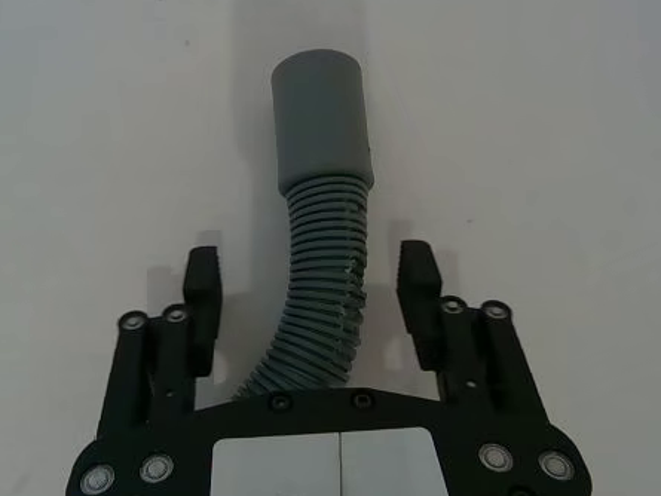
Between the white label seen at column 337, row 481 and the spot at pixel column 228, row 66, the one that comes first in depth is the white label seen at column 337, row 481.
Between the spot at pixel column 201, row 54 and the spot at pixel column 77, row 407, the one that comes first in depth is the spot at pixel column 77, row 407.
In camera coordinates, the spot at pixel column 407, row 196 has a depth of 18.1 centimetres.
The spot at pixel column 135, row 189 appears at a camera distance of 17.4 centimetres.
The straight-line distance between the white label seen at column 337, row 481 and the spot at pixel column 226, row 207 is 9.5 centimetres.
